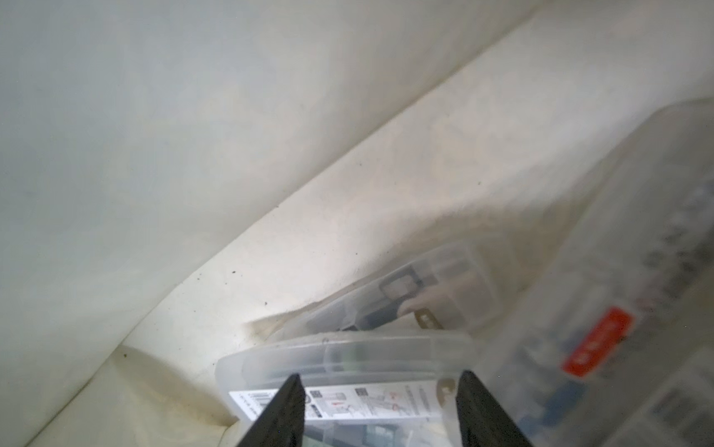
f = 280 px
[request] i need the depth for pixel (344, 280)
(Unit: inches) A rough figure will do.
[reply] 6
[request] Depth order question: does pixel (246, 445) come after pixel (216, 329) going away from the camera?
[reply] no
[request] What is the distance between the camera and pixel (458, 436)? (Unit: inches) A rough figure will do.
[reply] 5
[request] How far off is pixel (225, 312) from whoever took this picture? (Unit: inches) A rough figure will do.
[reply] 7
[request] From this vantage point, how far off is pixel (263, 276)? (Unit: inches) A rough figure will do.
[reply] 6
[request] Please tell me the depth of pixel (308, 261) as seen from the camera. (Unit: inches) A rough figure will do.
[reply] 6
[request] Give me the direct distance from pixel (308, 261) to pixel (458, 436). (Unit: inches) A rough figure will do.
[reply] 4
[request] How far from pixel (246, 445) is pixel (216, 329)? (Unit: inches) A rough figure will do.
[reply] 5
